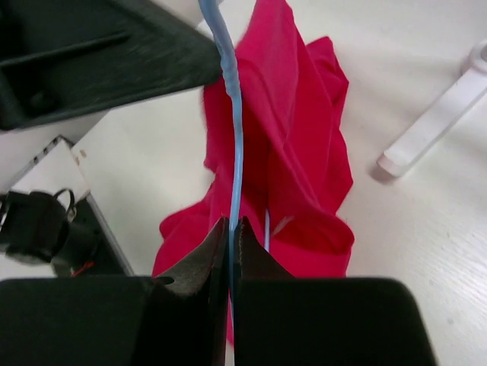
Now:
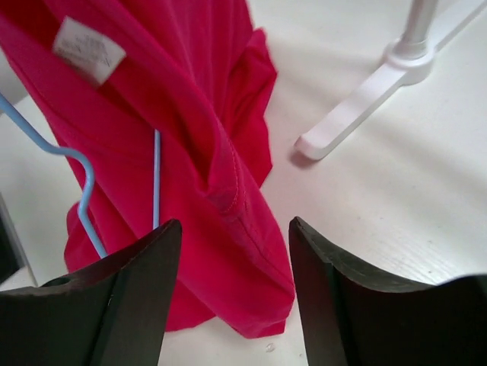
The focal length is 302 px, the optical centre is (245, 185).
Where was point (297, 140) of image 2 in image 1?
[380, 157]
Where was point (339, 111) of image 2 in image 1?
[422, 125]
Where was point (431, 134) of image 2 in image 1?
out of view
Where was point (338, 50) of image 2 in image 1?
[413, 54]
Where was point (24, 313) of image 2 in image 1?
on the gripper
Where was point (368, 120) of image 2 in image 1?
[452, 130]
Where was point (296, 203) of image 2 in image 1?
[380, 218]
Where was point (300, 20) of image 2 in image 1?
[369, 21]
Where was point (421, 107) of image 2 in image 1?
out of view
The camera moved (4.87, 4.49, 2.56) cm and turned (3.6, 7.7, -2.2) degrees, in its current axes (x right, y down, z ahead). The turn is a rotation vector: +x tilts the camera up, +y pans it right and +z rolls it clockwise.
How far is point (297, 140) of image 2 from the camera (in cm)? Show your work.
Match in image 1: (380, 157)
Lens distortion: small
Corrected for the turn = (380, 157) rotated by (-3.6, -7.7, 2.2) degrees = (334, 181)
Disparity in y = 181 - 140 = 41 px
Pixels from centre = 181 - 185 = -4 px
Depth = (focal length * move down - pixels from centre * move ahead) / disparity = (302 * 4.49 - (-4) * 2.56) / 41 = (1355.98 - (-10.24)) / 41 = 1366.22 / 41 = 33.3 cm
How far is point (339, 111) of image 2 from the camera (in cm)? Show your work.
Match in image 1: (422, 125)
Lens distortion: small
Corrected for the turn = (422, 125) rotated by (-3.6, -7.7, 2.2) degrees = (371, 153)
Disparity in y = 153 - 111 = 42 px
Pixels from centre = 153 - 185 = -32 px
Depth = (focal length * move down - pixels from centre * move ahead) / disparity = (302 * 4.49 - (-32) * 2.56) / 42 = (1355.98 - (-81.92)) / 42 = 1437.9 / 42 = 34.2 cm
